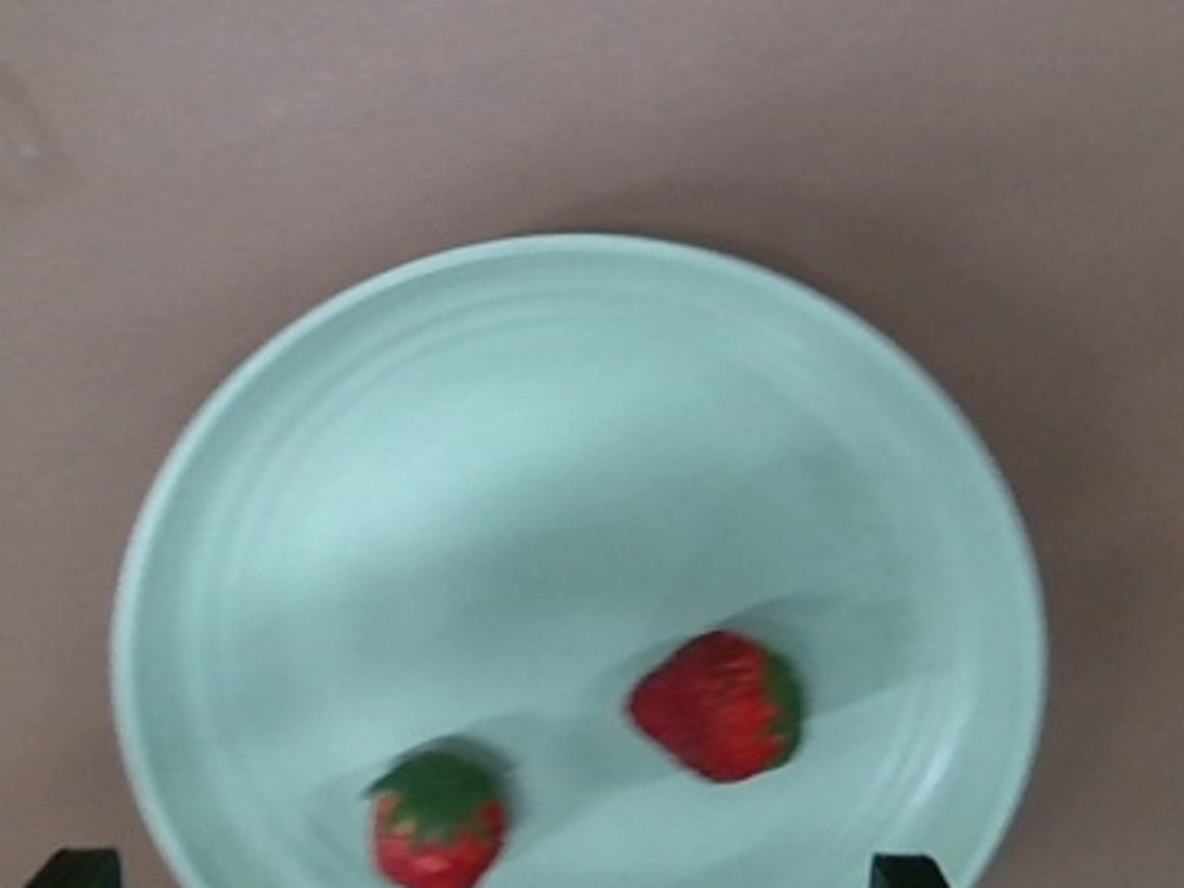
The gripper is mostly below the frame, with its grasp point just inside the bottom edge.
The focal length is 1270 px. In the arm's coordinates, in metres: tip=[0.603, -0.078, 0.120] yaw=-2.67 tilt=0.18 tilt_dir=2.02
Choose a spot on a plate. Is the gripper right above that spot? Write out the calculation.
Plate: at (502, 470)
Spot straight below the gripper: (534, 537)
Gap right in the picture ≈ -0.007 m
Gap up in the picture ≈ 0.016 m
Picture right, in the arm's axes = (cos(yaw), sin(yaw)) = (cos(-2.67), sin(-2.67)) = (-0.891, -0.454)
Picture up, in the arm's axes = (-sin(yaw), cos(yaw)) = (0.454, -0.891)
Move = gap right × picture right + gap up × picture up = -0.007 × (-0.891, -0.454) + 0.016 × (0.454, -0.891) = (0.014, -0.011) m
Target = tip + move = (0.603, -0.078) + (0.014, -0.011) = (0.617, -0.089) m
Length of the move = √(0.014² + (-0.011)²) = 0.018 m
Lined up (within 0.02 m)? 0.018 < 0.02, so yes
